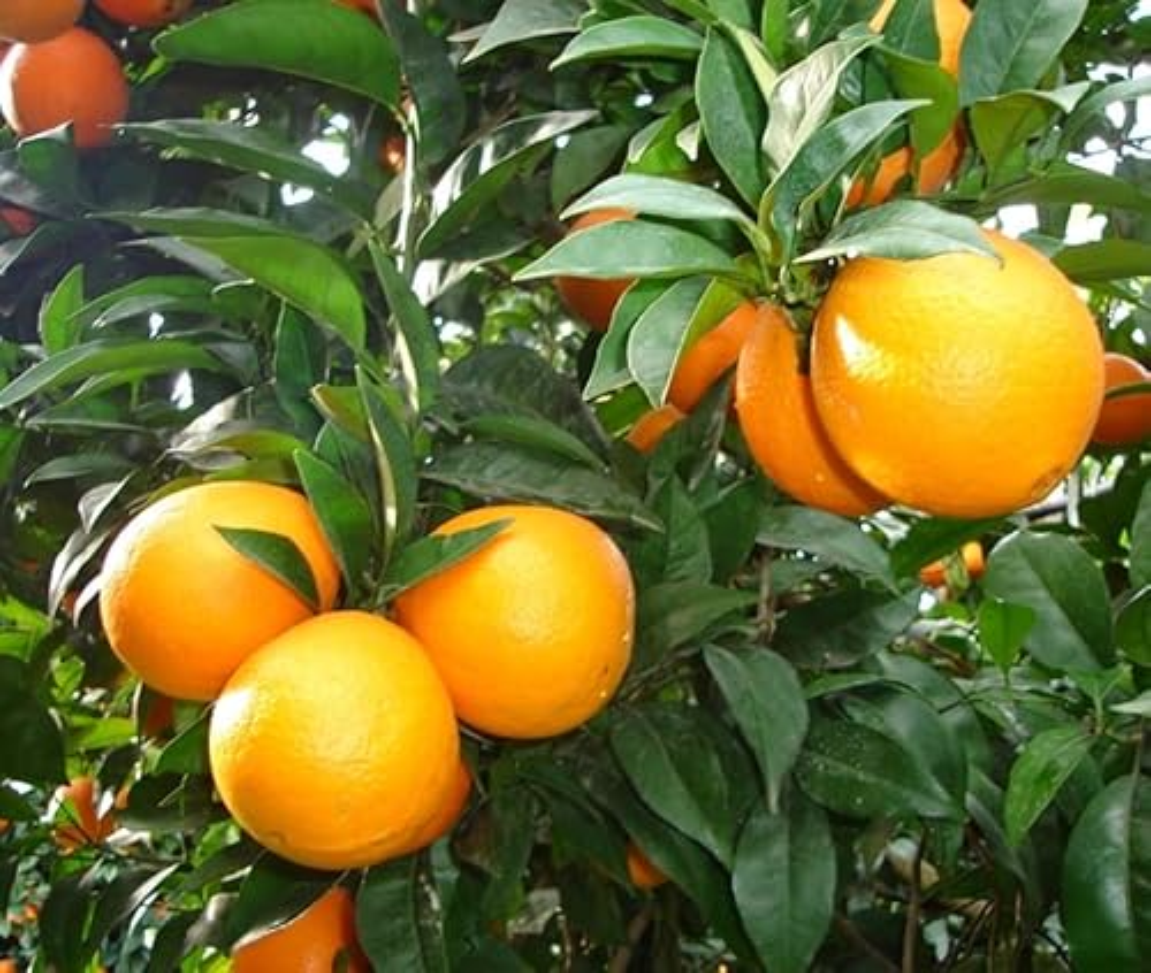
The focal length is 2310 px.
In this image, which is closer: the orange at (958, 378) or the green leaf at (252, 155)?
(1) the orange
(2) the green leaf
1
Work out whether the orange fruit cluster at (362, 675) or the dark green leaf at (763, 709) is the more distant one.
(1) the orange fruit cluster
(2) the dark green leaf
2
Given the point at (31, 746) and the point at (974, 353), return the one closer to the camera.
(1) the point at (31, 746)
(2) the point at (974, 353)
2
What is the depth value of the point at (470, 5)?
(1) 324.0 in
(2) 37.2 in
(3) 157.4 in
(4) 76.5 in
2
